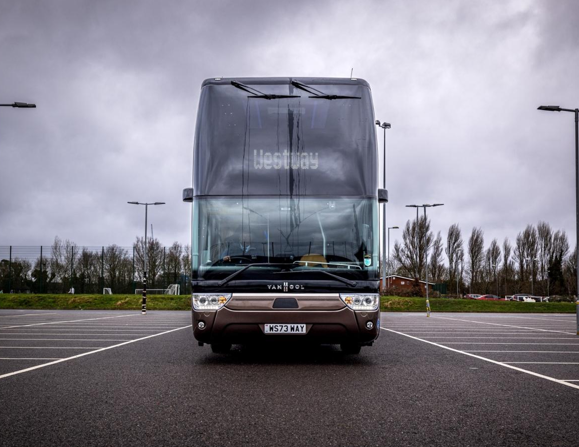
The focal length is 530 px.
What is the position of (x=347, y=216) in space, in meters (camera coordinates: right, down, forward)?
(0.84, -0.10, 7.72)

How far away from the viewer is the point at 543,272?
72.4 m

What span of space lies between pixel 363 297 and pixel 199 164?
3054 millimetres

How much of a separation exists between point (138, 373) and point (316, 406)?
2.90m

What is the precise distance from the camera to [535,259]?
73.1 m

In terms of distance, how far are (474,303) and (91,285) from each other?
27.7 meters

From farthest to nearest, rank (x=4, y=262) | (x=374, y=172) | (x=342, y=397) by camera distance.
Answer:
(x=4, y=262) > (x=374, y=172) > (x=342, y=397)

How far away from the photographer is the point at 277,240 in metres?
7.63

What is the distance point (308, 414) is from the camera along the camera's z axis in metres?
4.80

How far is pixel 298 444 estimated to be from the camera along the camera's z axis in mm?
3871

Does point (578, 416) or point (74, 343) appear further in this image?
point (74, 343)

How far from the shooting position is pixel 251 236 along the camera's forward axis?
25.0 ft

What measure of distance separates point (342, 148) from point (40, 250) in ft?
124

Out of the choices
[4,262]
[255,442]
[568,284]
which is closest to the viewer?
[255,442]

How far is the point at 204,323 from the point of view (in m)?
7.52

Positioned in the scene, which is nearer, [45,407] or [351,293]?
[45,407]

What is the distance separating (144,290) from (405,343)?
1638cm

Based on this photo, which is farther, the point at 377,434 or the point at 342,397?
the point at 342,397

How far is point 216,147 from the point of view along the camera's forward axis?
25.7ft

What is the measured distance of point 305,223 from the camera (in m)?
7.69

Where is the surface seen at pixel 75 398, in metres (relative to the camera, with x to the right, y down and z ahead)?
(-2.16, 1.77, 5.38)

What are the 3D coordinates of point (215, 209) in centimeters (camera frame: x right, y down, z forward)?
(-108, -21, 770)

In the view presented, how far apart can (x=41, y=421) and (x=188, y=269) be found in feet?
115
